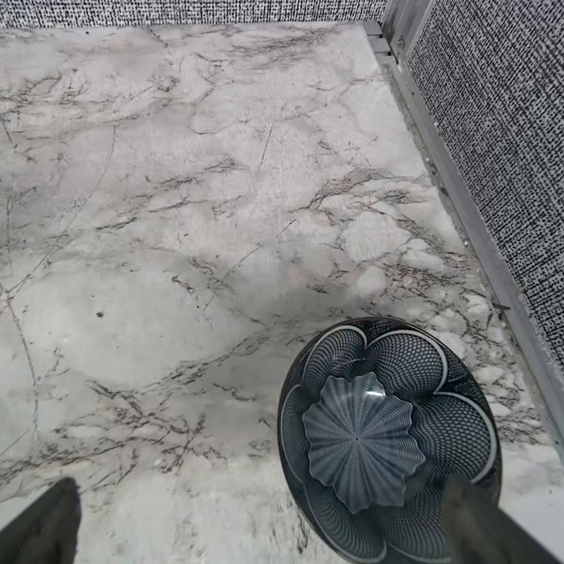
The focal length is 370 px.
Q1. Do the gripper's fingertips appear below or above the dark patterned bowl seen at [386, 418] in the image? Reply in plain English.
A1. In the image, the gripper's fingertips are below the dark patterned bowl seen at [386, 418].

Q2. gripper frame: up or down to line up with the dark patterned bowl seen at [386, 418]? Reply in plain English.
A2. You'd move down.

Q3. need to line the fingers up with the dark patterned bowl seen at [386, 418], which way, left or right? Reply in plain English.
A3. right

